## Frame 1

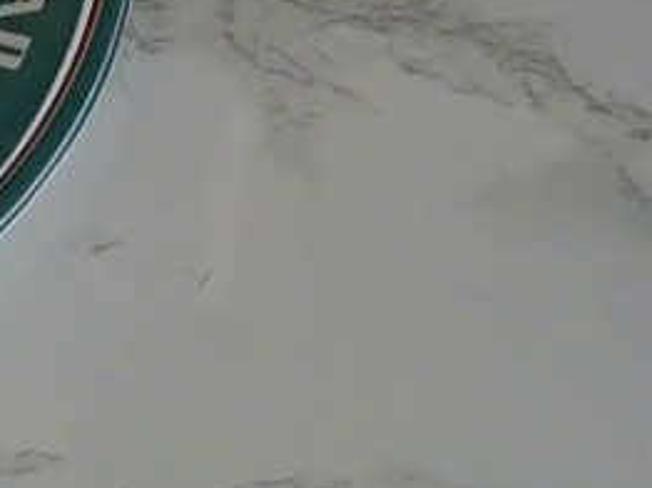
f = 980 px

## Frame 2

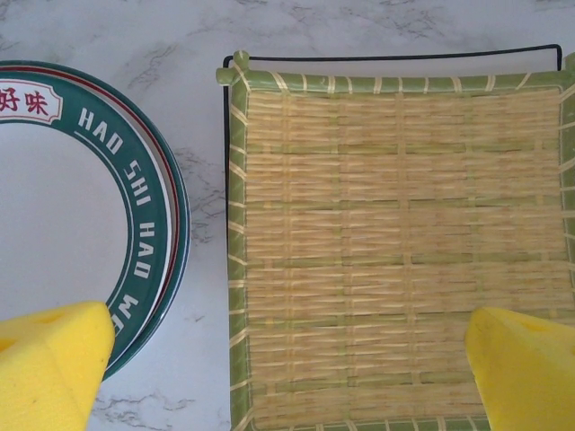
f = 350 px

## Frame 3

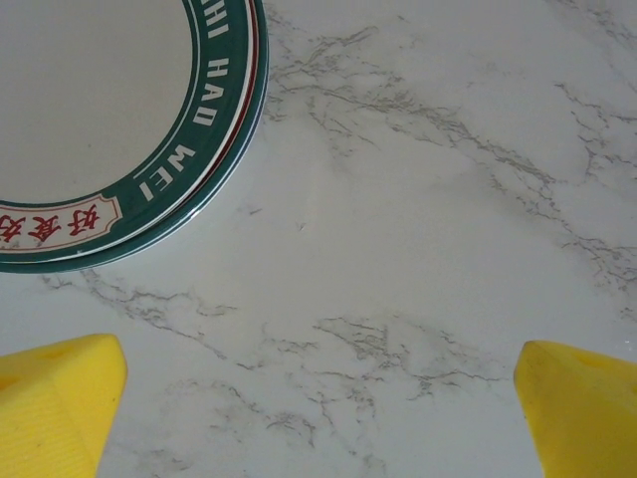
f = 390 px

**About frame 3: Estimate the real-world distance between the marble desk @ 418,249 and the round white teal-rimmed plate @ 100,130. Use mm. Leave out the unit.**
163

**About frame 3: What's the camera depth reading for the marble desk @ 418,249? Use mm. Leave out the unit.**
203

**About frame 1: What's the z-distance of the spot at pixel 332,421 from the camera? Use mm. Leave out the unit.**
229

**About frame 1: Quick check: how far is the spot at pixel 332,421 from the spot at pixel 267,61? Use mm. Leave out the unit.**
88

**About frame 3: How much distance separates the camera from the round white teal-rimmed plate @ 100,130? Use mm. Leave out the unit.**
174

